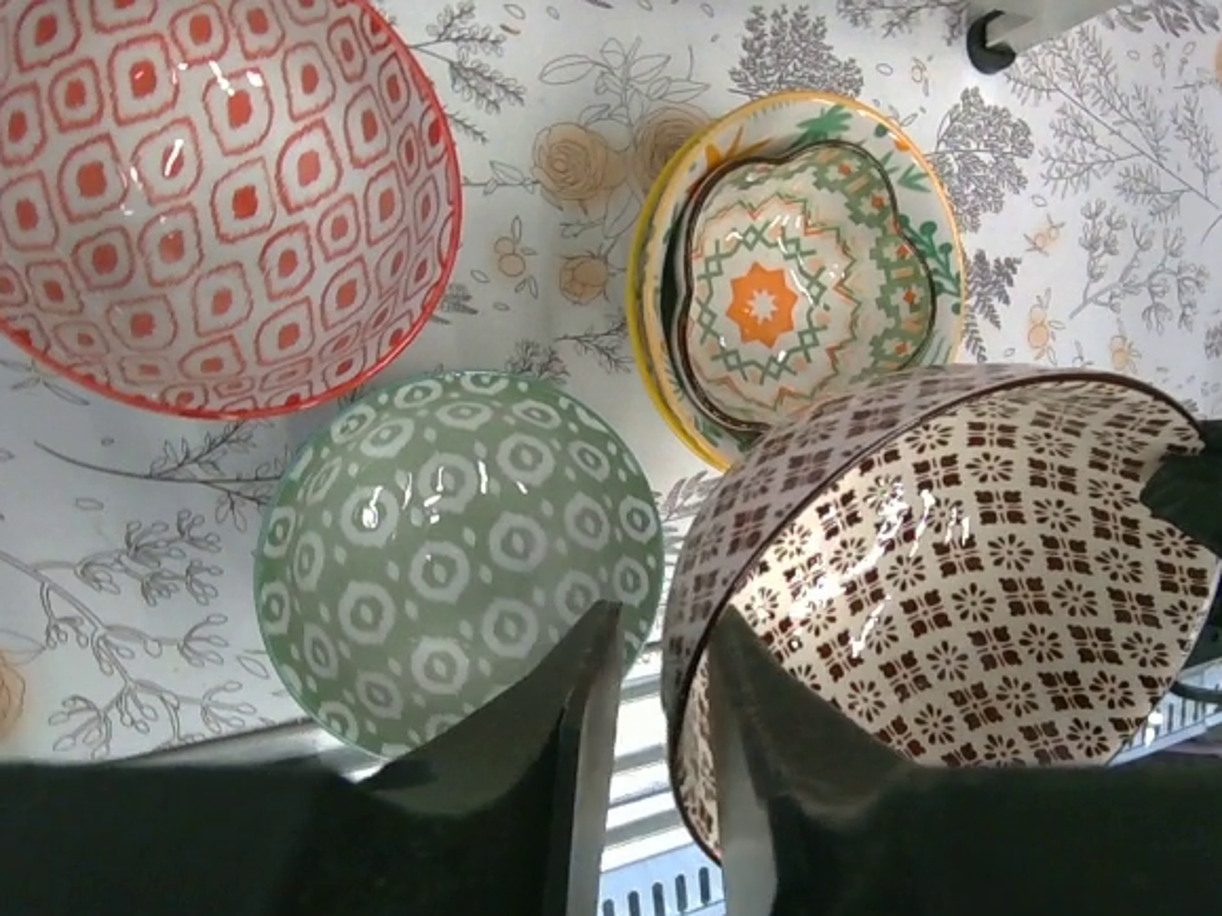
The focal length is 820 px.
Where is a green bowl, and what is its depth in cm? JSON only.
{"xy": [454, 549], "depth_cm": 28.2}
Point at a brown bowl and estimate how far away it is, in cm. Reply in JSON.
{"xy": [950, 573], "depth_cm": 19.4}
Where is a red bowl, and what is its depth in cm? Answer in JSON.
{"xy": [214, 191], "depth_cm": 23.6}
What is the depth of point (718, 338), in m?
0.285
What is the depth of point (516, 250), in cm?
28.3
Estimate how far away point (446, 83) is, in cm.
26.6
